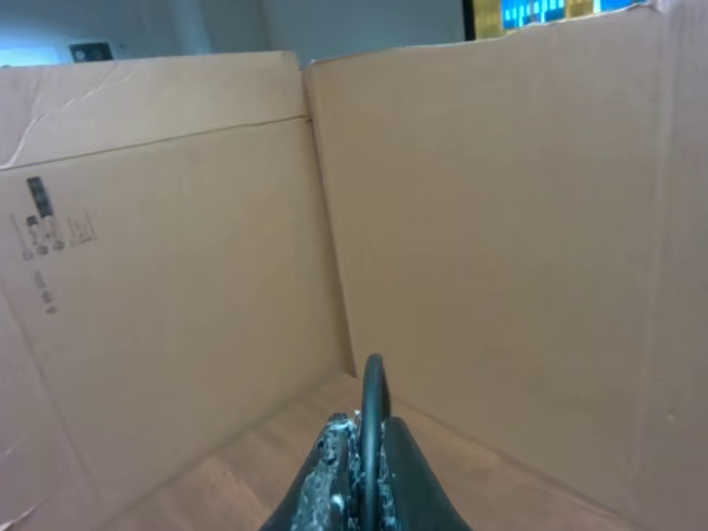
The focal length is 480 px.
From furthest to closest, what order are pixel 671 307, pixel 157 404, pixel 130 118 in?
pixel 157 404, pixel 130 118, pixel 671 307

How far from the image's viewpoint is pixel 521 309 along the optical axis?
2.534 ft

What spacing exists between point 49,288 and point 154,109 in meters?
0.368

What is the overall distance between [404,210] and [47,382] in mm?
705

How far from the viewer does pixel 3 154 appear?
762 mm

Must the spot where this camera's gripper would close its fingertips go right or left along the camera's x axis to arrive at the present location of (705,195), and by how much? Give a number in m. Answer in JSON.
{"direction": "right", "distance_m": 0.393}

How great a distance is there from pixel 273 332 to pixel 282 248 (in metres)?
0.205

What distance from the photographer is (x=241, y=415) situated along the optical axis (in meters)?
1.142

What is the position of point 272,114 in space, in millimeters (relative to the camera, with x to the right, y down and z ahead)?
(-184, -342, 1091)

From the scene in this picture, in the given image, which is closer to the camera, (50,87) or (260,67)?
(50,87)

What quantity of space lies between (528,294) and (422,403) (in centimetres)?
43.3

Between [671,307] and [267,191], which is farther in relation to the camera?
[267,191]

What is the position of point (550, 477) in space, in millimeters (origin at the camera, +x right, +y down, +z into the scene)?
(355, 381, 842)

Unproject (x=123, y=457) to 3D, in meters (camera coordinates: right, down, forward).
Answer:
(-0.453, 0.379, 0.963)

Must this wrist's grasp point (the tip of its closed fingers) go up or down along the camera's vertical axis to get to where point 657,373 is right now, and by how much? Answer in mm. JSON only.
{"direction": "down", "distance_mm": 114}

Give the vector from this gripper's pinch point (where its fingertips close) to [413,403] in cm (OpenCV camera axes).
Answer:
(13.4, 28.2, 100.1)

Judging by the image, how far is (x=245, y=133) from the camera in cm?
105.0

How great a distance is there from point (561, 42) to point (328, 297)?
833 mm

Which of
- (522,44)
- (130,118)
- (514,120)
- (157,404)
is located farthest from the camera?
(157,404)

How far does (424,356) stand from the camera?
1.011 meters

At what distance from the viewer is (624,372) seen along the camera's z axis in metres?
0.668

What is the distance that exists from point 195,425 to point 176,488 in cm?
13.0

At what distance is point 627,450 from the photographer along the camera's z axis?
2.314 feet

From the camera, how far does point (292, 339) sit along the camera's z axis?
1.211 m

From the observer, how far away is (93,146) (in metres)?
0.846

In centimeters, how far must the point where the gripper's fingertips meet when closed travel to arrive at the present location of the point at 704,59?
58.0

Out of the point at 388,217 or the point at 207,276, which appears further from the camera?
the point at 207,276
